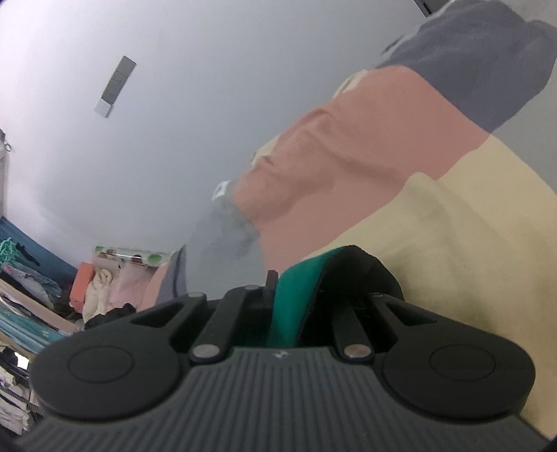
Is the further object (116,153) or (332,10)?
(116,153)

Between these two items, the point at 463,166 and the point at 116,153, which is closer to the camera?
the point at 463,166

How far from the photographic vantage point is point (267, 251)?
9.20 inches

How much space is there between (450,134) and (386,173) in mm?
53

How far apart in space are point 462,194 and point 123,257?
6.427 feet

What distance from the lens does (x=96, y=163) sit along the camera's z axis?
3.953ft

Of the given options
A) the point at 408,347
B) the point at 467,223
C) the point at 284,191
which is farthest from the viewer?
the point at 284,191

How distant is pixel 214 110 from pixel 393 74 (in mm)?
1156

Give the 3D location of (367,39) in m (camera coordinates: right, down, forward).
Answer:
(0.422, -0.914, 0.994)

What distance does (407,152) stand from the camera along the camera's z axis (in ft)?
0.508

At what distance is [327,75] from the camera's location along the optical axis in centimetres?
111.1

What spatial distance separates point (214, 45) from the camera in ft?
3.138

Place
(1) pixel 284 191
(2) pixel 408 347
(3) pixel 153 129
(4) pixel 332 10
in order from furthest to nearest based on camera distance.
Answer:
(3) pixel 153 129, (4) pixel 332 10, (1) pixel 284 191, (2) pixel 408 347

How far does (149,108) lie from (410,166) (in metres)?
1.335

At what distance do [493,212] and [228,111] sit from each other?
4.151ft

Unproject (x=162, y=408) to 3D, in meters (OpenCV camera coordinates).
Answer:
(-0.024, 0.037, 0.037)

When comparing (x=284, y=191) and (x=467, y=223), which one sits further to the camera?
(x=284, y=191)

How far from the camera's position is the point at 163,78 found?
39.90 inches

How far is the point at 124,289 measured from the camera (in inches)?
53.95

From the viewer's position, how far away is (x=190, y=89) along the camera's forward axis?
1.077 meters

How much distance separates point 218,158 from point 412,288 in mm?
1336

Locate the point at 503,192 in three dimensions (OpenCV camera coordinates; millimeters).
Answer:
(117, -16, 98)

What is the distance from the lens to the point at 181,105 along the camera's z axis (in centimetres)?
111.7
